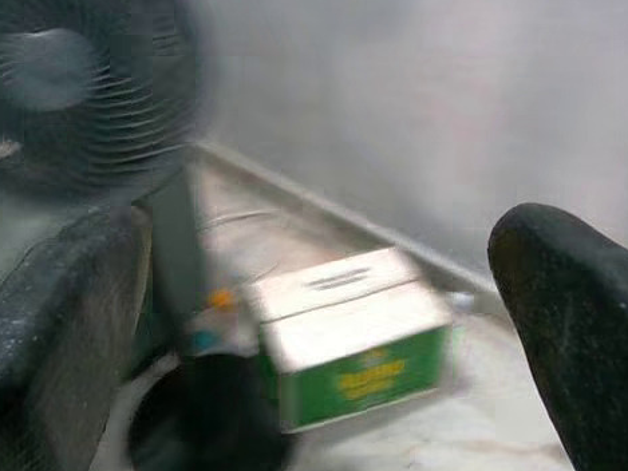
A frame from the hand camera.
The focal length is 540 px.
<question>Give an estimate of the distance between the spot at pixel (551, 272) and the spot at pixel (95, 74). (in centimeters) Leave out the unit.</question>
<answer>41.1</answer>
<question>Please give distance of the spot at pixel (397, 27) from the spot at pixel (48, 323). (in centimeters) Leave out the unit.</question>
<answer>88.4</answer>
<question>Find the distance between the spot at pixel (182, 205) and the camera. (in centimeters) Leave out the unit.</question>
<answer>90.2</answer>
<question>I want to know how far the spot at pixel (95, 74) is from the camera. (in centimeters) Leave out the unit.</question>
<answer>41.2</answer>
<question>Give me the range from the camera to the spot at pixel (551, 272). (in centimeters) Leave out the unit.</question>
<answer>8.4</answer>
